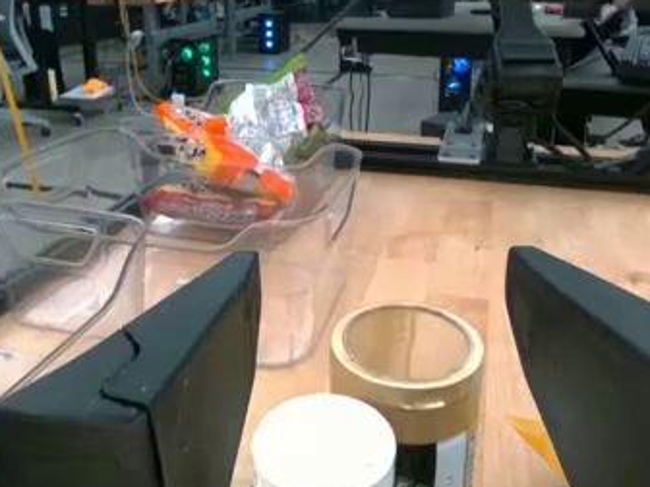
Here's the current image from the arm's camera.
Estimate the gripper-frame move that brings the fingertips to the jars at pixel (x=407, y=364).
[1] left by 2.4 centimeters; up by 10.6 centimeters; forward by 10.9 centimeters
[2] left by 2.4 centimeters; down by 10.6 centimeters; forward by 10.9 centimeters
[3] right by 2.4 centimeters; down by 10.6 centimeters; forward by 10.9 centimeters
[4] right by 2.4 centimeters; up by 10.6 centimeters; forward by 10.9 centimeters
[3]
